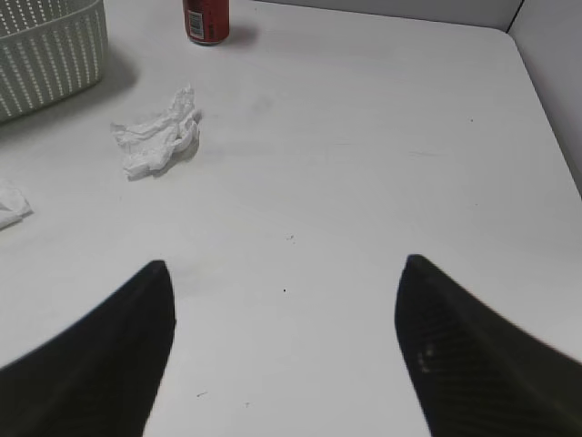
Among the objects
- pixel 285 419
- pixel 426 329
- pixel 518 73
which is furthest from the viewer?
pixel 518 73

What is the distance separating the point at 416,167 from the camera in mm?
461

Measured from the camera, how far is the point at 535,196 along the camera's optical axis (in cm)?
44.8

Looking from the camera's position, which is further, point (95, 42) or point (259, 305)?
point (95, 42)

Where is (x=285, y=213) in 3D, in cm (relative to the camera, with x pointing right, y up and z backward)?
(-0.6, -1.1, -40.9)

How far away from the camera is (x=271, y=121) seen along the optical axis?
0.49 metres

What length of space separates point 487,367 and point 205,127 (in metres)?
0.43

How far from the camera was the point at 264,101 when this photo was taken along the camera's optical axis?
0.51 m

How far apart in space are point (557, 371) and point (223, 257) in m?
0.32

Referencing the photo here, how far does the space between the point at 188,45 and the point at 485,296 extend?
1.477 feet

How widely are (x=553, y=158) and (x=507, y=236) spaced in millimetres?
136

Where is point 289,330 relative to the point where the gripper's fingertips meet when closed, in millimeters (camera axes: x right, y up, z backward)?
(-1, -71, -217)

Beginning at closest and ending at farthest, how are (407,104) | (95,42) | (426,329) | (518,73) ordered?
(426,329), (95,42), (407,104), (518,73)

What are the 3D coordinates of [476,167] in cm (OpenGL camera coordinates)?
(19.2, 3.5, -46.7)

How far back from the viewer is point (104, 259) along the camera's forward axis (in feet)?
1.20

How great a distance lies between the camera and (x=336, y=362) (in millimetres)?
325

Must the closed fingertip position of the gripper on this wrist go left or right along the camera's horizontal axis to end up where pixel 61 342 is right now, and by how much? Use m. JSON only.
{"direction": "left", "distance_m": 0.040}

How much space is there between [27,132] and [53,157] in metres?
0.05

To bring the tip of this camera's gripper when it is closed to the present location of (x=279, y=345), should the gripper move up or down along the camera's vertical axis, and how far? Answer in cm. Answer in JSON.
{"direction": "down", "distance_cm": 8.0}

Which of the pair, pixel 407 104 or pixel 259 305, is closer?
pixel 259 305

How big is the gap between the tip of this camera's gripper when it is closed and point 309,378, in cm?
21.9

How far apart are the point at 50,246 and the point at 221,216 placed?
14.0cm

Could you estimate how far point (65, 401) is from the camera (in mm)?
63

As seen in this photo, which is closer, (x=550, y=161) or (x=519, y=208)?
(x=519, y=208)

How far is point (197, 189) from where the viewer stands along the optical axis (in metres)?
0.42

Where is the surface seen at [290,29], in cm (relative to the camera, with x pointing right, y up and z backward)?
(-0.3, 23.7, -61.6)

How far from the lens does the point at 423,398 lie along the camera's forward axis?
0.348ft
